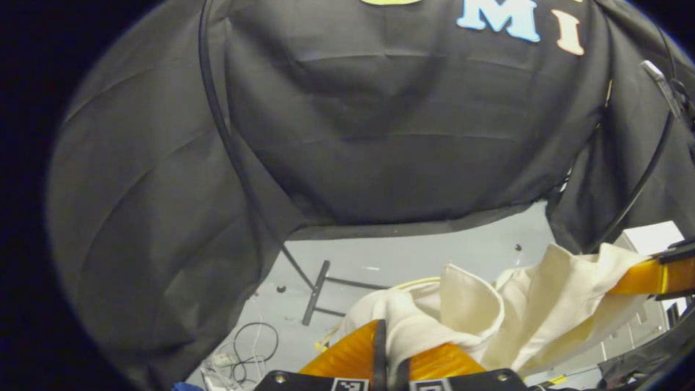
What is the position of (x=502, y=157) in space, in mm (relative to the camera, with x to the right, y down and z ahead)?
(377, -113, 478)

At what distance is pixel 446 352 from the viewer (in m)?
0.080

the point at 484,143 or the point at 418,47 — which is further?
the point at 484,143

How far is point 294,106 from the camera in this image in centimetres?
42.7

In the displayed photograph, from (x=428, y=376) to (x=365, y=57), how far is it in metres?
0.463

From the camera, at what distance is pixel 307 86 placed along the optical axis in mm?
394

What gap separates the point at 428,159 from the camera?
0.497 meters

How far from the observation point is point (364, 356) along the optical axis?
8.5 cm

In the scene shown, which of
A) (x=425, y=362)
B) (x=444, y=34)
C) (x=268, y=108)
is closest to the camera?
(x=425, y=362)

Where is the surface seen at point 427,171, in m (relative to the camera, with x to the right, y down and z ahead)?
(0.184, -0.065, 0.519)

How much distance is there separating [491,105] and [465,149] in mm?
134

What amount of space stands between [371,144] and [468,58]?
0.285m

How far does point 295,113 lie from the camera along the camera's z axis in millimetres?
437

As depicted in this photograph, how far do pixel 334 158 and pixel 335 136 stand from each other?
59 millimetres

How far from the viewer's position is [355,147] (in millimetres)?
484

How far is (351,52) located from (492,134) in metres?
0.362

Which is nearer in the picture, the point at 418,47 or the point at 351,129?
the point at 418,47

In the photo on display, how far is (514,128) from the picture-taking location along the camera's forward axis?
0.419 metres

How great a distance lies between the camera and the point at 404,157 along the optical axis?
0.495m

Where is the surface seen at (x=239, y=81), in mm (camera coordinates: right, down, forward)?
(-231, -260, 388)

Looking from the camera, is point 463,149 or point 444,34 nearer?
point 444,34

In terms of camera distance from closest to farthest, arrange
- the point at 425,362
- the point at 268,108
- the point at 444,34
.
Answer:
the point at 425,362
the point at 444,34
the point at 268,108

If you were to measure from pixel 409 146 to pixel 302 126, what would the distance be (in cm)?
22.9
